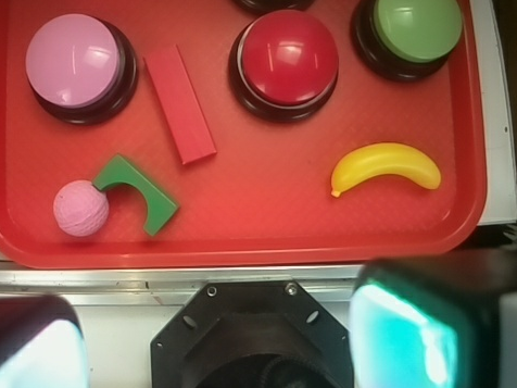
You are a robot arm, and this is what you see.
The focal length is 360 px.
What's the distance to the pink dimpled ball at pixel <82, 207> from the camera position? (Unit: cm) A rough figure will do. 25 cm
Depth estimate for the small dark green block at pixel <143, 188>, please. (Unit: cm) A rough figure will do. 26 cm
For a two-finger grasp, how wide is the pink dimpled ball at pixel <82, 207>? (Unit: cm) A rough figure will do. 4 cm
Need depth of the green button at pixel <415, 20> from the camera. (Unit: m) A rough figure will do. 0.26 m
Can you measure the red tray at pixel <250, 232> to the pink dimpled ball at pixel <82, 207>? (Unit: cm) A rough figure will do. 13 cm
